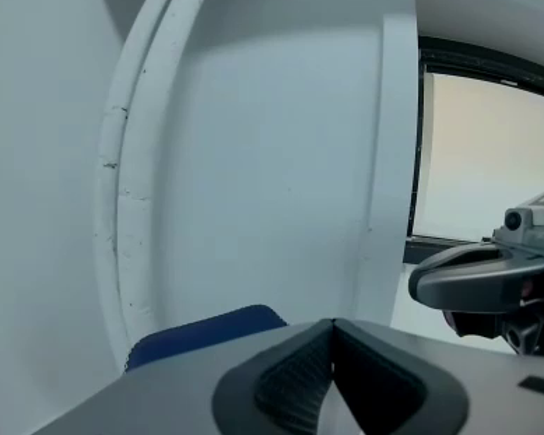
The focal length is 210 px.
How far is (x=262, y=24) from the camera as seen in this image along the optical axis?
0.57 meters

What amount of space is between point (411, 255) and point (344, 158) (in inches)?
18.31

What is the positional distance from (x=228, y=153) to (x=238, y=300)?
44.9cm

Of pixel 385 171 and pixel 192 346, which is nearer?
pixel 192 346

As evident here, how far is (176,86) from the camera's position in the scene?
723mm

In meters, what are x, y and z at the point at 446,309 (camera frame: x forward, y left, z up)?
(0.105, -0.115, -0.066)

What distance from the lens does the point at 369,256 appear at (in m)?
0.46

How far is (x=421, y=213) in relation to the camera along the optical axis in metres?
0.68

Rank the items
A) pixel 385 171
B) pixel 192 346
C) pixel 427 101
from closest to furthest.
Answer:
pixel 192 346 → pixel 385 171 → pixel 427 101

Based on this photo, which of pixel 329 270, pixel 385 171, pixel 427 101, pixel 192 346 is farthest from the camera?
pixel 427 101

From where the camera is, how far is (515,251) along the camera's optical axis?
0.329ft

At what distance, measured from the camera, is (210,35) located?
2.157 ft

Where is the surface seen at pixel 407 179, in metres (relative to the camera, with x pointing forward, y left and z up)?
(0.401, -0.299, 0.087)

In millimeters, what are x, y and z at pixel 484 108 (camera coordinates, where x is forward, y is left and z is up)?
(518, -832, 462)

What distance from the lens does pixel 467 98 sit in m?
0.55

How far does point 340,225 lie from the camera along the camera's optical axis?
497 mm

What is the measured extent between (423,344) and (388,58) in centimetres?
60.9

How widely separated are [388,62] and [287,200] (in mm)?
448

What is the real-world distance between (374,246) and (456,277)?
0.37 meters

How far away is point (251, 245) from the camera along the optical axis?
0.62 meters

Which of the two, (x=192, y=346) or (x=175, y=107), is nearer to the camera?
(x=192, y=346)

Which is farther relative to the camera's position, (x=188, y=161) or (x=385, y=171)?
(x=188, y=161)

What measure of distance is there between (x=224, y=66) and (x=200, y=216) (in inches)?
19.59
